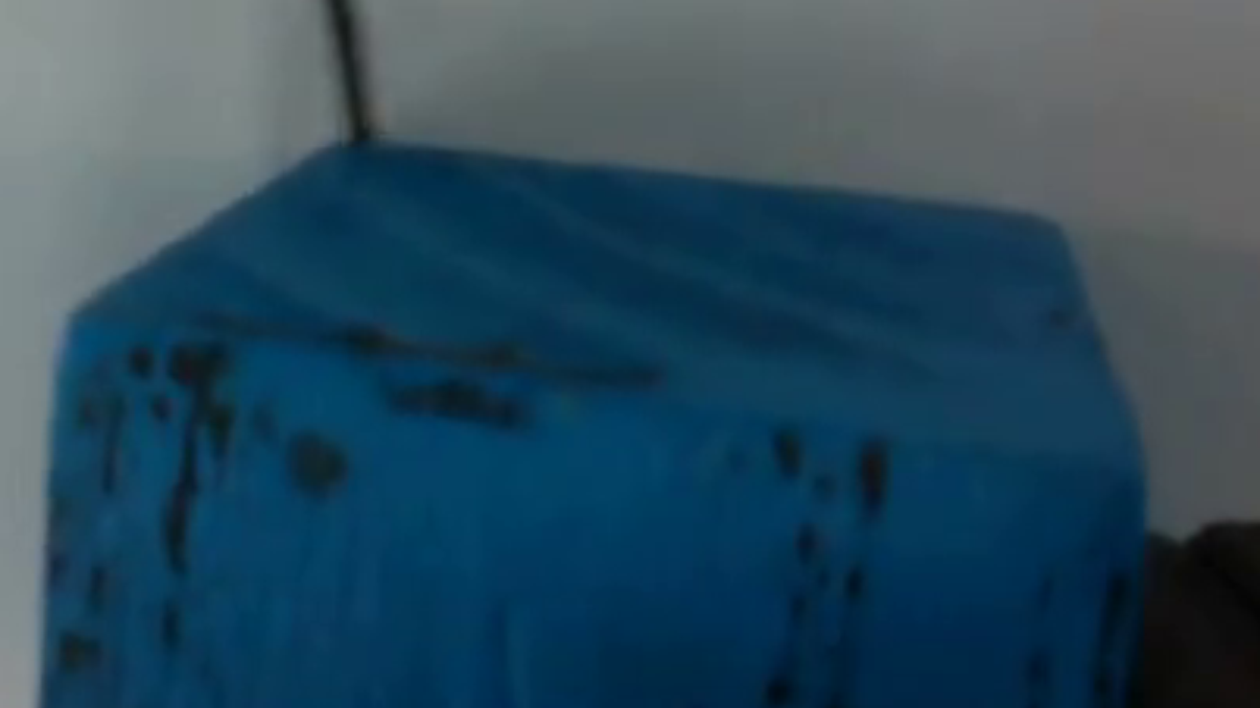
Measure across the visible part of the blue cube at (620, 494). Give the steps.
True size ≈ 5.3 cm
Opposite edges: (48, 494), (1142, 494)
Apparent size = 1142 − 48 = 1094 px
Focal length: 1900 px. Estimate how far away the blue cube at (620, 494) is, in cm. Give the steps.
Distance from the camera = focal length × true size ÷ apparent size = 1900 × 5.3 ÷ 1094 = 9.2 cm
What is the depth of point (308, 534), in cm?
9.6
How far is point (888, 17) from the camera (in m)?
0.133
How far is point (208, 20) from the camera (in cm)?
14.4
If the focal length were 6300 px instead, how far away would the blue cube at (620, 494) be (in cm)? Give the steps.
Distance from the camera = focal length × true size ÷ apparent size = 6300 × 5.3 ÷ 1094 = 30.5 cm
